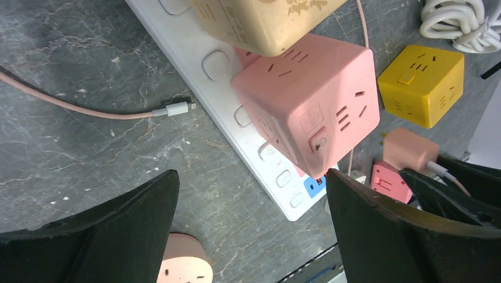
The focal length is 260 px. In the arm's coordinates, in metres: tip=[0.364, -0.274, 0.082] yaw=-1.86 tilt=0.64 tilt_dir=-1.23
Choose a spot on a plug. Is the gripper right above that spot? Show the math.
Plug: at (420, 82)
Going straight down, the gripper lands at: (205, 127)
Error right in the image: about 0.213 m
Error up in the image: about 0.013 m
Image right, in the arm's axes = (cos(yaw), sin(yaw)) = (cos(-1.86), sin(-1.86)) = (-0.285, -0.958)
Image up, in the arm's axes = (-sin(yaw), cos(yaw)) = (0.958, -0.285)
Move = error right * image right + error up * image up = 0.213 * (-0.285, -0.958) + 0.013 * (0.958, -0.285) = (-0.048, -0.208) m
New position = tip + move = (0.364, -0.274) + (-0.048, -0.208) = (0.316, -0.482) m
Length of the move = sqrt((-0.048)^2 + (-0.208)^2) = 0.213 m
Lined up (within 0.02 m)? 0.213 >= 0.02, so no
